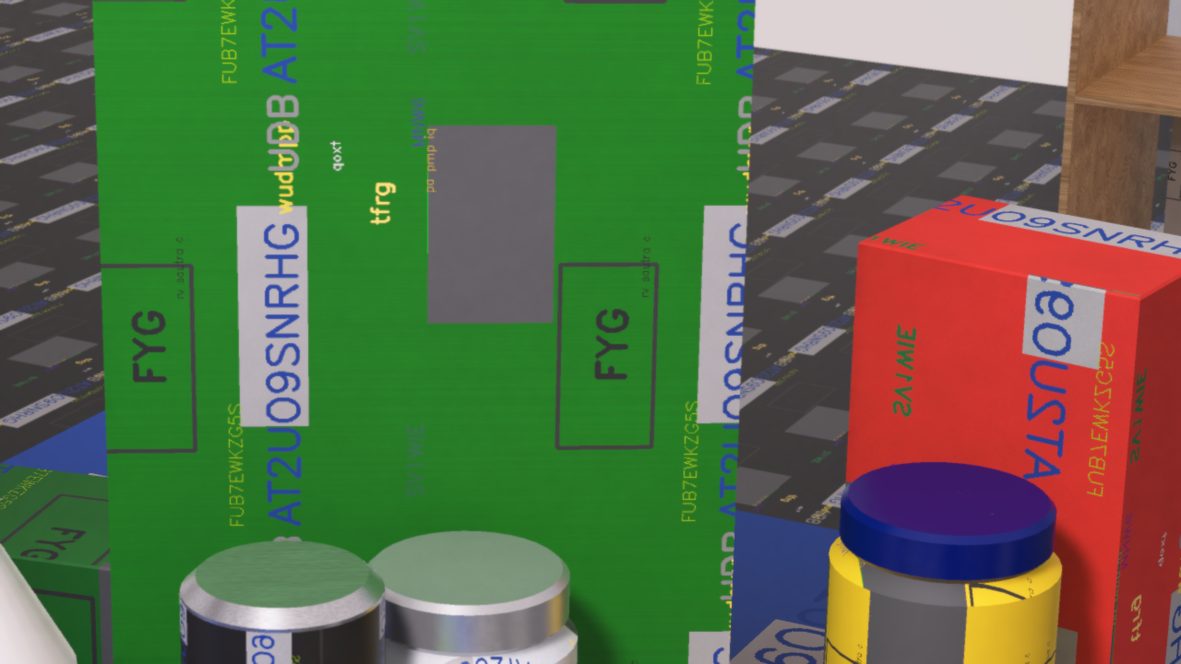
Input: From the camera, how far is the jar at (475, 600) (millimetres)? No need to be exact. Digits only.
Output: 793
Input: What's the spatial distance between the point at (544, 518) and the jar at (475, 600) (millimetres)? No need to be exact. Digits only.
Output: 70
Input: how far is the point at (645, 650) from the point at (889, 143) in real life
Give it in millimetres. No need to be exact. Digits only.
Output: 4224
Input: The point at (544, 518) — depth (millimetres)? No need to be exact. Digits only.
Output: 859
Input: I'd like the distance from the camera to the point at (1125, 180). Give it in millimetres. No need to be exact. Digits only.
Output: 2434
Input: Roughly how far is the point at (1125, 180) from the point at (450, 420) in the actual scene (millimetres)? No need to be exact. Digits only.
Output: 1665
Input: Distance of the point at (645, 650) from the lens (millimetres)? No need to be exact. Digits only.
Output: 875
